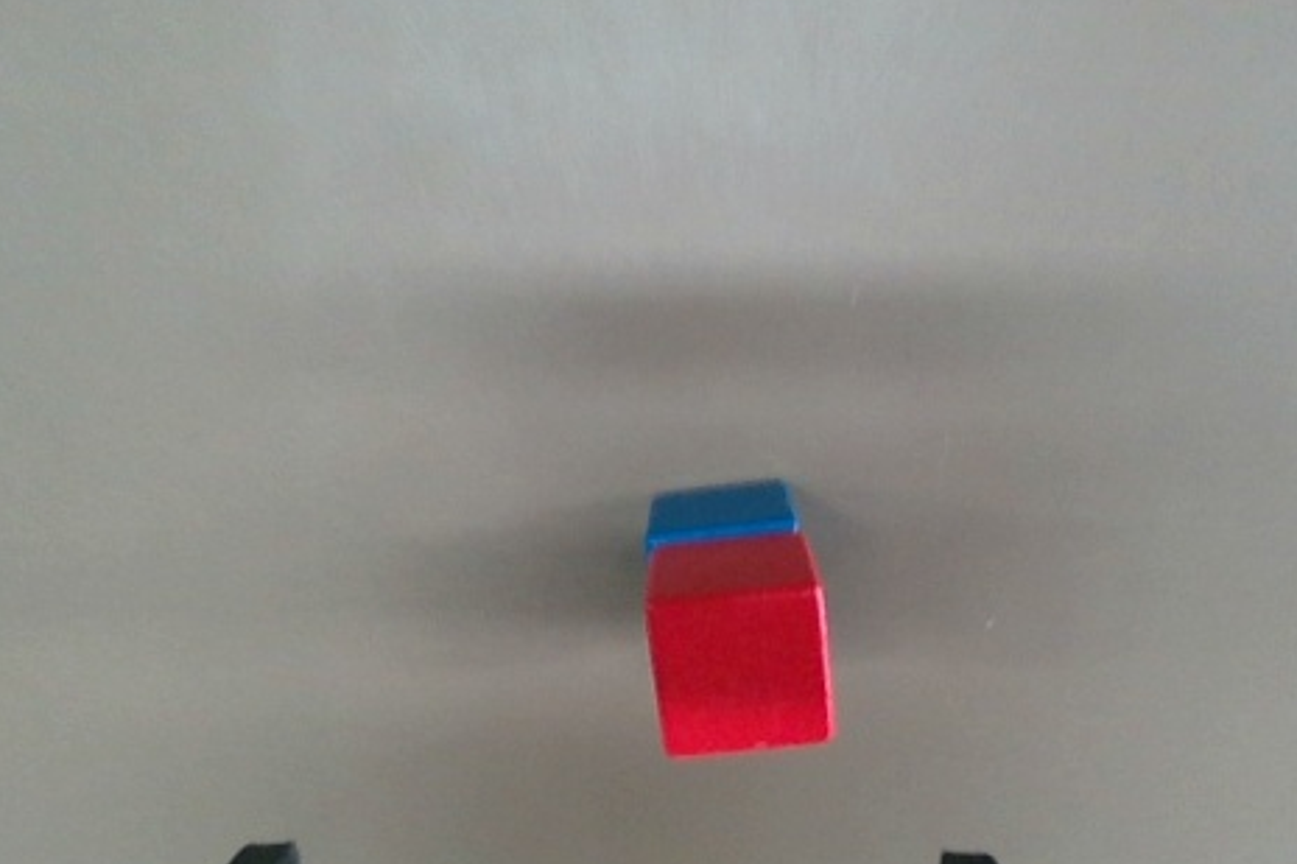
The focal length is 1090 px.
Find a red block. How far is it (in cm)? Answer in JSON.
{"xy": [744, 644], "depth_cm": 29.6}
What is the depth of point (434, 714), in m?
0.414
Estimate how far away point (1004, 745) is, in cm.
41.6
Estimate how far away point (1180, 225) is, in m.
0.366
